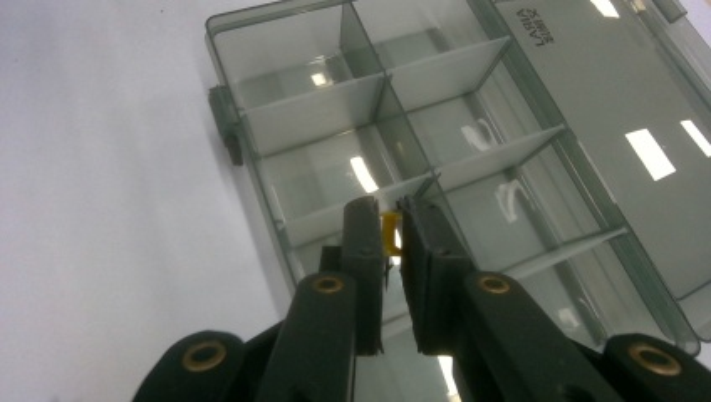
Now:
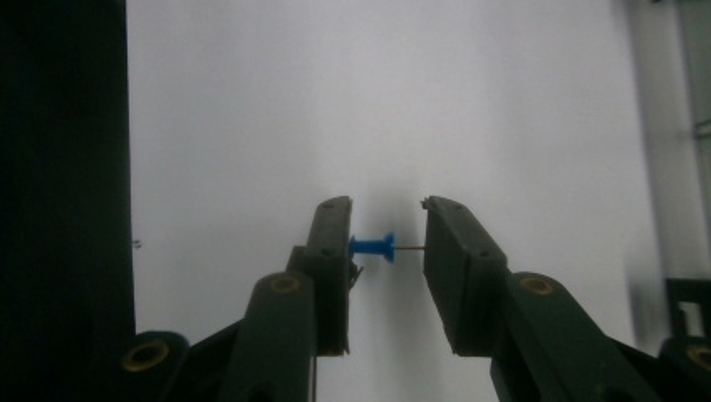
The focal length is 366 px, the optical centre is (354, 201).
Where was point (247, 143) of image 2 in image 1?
out of view
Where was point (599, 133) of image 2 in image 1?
[227, 263]
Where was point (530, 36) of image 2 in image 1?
[165, 204]
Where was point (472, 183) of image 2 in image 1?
[130, 332]
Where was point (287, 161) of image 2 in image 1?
out of view
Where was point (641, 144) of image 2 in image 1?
[260, 263]
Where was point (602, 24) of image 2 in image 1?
[218, 183]
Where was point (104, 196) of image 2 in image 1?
out of view
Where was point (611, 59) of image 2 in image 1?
[228, 206]
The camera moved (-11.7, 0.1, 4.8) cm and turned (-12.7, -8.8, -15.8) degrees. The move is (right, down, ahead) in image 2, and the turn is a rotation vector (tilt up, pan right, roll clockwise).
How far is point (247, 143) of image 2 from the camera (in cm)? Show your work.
Same point in image 1: out of view, so can't triangulate
Estimated depth ≈ 12.7 cm
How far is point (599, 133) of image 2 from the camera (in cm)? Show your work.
Same point in image 1: (227, 263)
Lens distortion: small
Corrected for the turn = (227, 263) rotated by (12.7, 8.8, 15.8) degrees = (287, 154)
Shift in x = 287 − 599 = -312 px
Pixels from centre = 287 − 354 = -67 px
Depth = (focal length × move right − pixels from centre × move ahead) ÷ shift = (366 × (-11.7) − (-67) × 4.8) ÷ (-312) = (-4282.2 − (-321.6)) ÷ (-312) = -3960.6 ÷ (-312) = 12.7 cm
